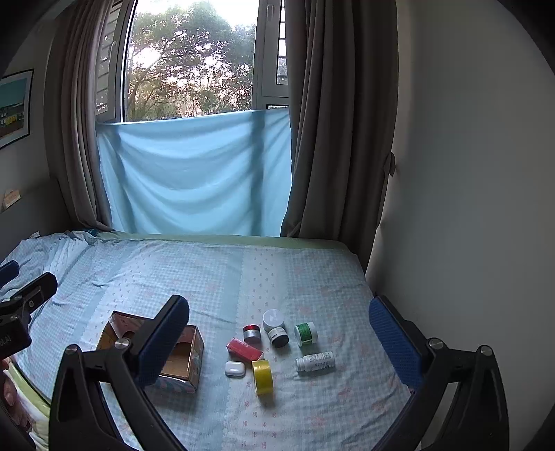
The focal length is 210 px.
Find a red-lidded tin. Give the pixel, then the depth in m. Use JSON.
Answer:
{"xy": [252, 333], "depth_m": 0.565}

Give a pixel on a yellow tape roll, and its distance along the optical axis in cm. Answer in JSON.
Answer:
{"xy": [262, 377], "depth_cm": 42.0}

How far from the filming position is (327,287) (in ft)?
2.55

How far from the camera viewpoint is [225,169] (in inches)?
42.61

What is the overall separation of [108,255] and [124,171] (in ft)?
1.80

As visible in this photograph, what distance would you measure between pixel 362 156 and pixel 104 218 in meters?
1.59

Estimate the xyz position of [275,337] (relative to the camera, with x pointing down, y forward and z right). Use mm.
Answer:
(284, 553, -7)

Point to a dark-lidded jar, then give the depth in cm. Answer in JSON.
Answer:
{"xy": [278, 337], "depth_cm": 55.3}

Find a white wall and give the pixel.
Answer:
(467, 209)

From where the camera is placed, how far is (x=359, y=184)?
915 mm

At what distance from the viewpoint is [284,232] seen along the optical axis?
1.12 m

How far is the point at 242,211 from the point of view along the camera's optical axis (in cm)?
122.4

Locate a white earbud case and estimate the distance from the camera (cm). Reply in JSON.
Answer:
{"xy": [235, 368], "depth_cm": 49.3}

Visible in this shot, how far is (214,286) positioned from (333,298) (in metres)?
0.44

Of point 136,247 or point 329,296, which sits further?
point 136,247

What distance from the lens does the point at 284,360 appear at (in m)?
0.53

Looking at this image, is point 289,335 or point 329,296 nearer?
point 289,335

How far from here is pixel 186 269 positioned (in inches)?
32.23

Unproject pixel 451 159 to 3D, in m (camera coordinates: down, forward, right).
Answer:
(-0.241, 0.465, 0.542)

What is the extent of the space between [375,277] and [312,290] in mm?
447

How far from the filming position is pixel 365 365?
1.627ft

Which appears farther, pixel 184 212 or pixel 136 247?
pixel 184 212

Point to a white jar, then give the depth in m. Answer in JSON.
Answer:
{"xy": [273, 320], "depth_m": 0.612}
